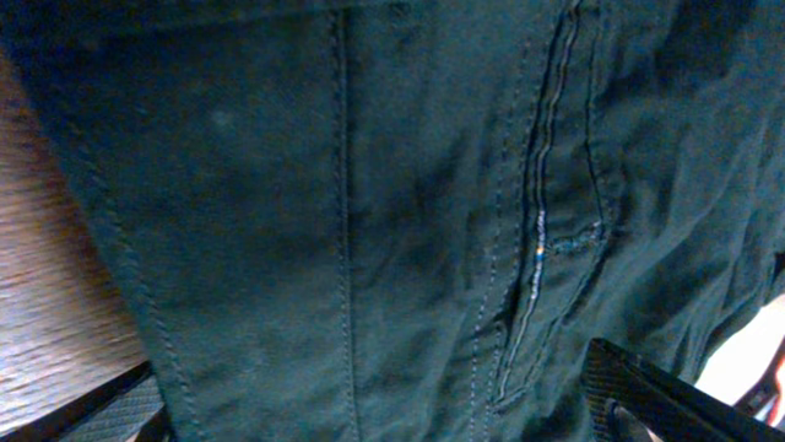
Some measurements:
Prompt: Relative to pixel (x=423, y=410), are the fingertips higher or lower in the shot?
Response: higher

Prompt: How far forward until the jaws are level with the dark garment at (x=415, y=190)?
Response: around 3.1 centimetres

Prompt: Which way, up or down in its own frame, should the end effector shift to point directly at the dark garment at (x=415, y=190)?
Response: up

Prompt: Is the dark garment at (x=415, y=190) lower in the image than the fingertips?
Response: no

